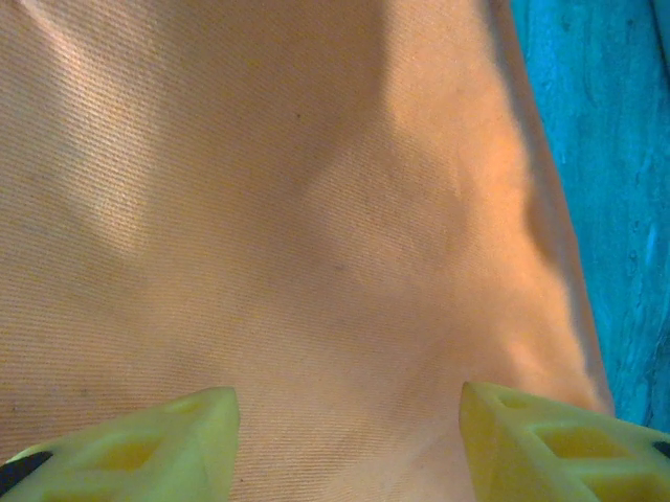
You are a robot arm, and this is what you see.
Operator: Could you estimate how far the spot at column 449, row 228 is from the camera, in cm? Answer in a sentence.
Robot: Looking through the camera, the spot at column 449, row 228 is about 19.0 centimeters away.
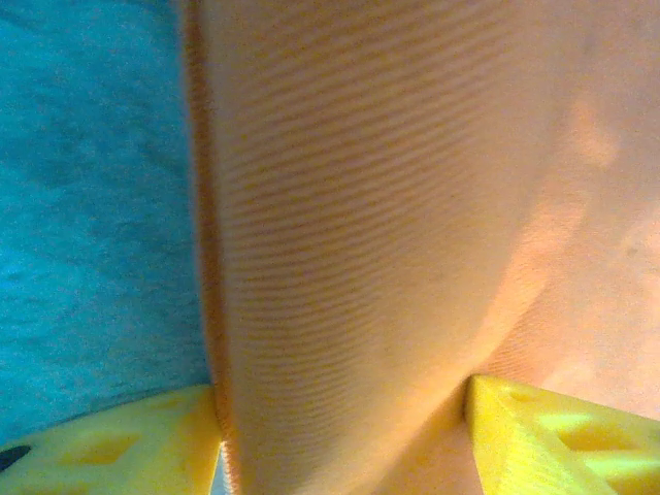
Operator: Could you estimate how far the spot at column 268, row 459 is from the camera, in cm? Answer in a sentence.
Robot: Looking through the camera, the spot at column 268, row 459 is about 8.1 centimeters away.
